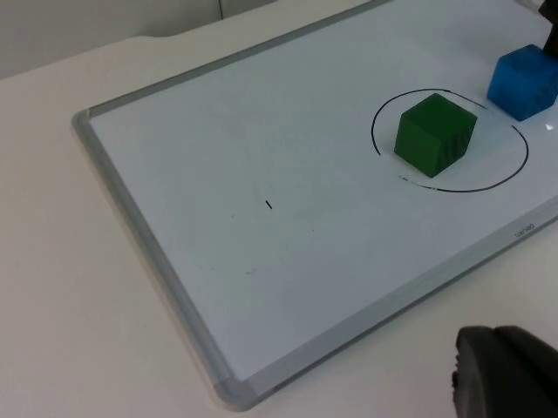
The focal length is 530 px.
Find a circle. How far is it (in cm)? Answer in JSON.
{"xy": [497, 156], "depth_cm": 52.9}
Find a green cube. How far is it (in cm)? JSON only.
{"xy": [434, 134], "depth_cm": 48.1}
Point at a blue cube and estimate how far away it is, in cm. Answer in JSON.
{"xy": [524, 86], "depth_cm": 54.5}
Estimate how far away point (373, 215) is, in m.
0.489
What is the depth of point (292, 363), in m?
0.403
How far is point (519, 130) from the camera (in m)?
0.551
